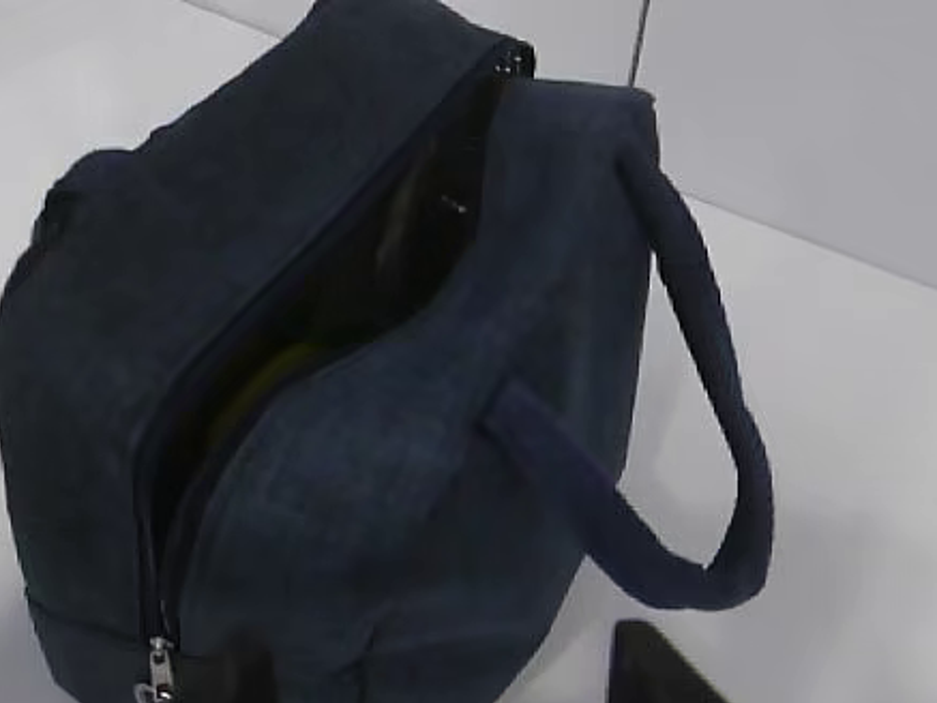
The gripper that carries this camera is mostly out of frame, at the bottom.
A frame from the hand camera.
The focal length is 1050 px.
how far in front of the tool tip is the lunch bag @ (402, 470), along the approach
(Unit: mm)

109

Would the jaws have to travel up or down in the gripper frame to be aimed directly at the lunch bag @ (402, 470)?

down

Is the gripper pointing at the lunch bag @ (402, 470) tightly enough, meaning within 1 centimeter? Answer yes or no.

no

